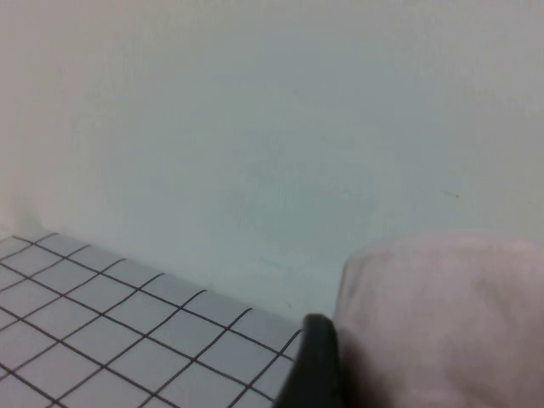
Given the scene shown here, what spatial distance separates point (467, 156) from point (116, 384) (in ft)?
0.832

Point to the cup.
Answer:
(442,323)

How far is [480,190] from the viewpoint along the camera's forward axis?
0.894 feet

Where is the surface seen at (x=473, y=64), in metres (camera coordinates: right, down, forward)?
(0.100, -0.070, 0.249)

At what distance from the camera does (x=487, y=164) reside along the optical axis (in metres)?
0.265

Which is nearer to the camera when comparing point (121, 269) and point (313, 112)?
point (313, 112)

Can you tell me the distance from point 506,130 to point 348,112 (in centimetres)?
8.3

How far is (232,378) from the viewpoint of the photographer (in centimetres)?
34.2

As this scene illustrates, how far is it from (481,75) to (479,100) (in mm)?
12

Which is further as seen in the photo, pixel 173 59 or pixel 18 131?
pixel 18 131

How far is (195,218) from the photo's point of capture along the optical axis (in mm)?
401

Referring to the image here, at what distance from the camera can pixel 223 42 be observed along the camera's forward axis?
320 mm

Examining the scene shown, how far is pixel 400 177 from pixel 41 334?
0.276 metres

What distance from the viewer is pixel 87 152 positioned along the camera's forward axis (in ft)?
1.431

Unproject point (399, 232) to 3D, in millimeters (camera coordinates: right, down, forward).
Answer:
(80, 13, 309)

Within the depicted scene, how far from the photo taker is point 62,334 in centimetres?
37.6

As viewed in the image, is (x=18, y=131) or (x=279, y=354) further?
(x=18, y=131)

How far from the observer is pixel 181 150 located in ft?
1.241
